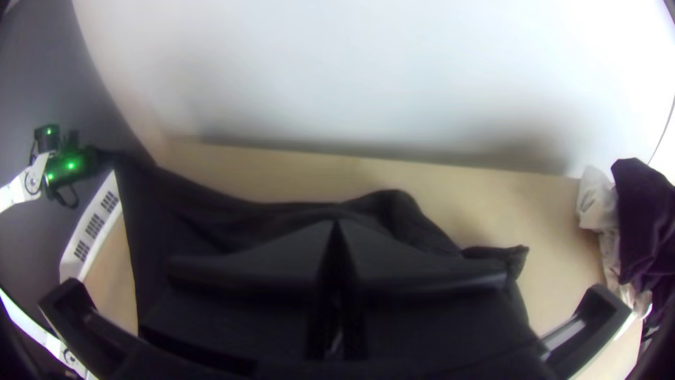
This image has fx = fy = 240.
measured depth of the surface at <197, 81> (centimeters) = 60
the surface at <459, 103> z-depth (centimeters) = 42
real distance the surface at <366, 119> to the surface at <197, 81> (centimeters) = 51
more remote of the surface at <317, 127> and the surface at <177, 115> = surface at <177, 115>
